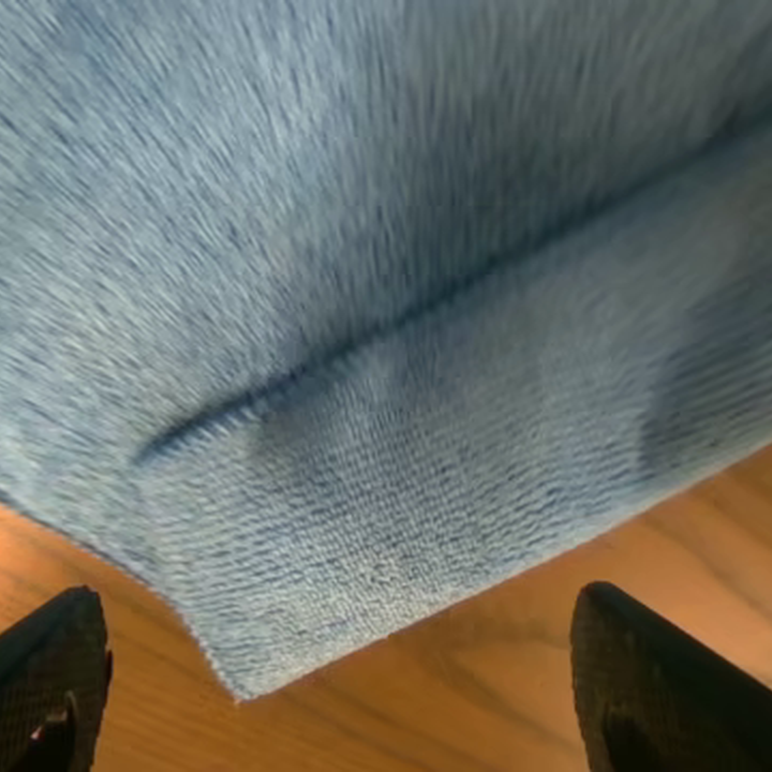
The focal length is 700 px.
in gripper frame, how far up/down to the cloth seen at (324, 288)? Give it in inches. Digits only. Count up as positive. 1.4
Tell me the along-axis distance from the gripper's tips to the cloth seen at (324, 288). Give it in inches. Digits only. 1.9
